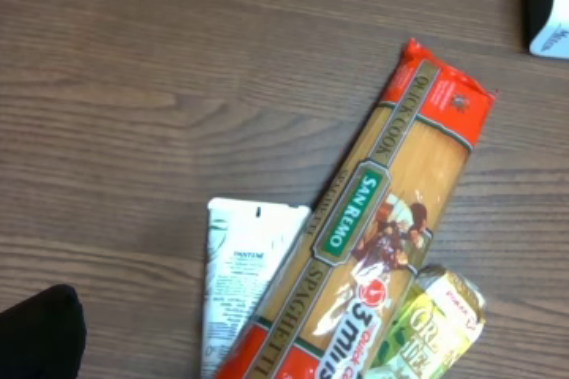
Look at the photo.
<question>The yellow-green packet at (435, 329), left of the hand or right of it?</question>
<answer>right</answer>
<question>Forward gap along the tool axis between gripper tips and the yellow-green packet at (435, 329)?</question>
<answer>17.8 cm</answer>
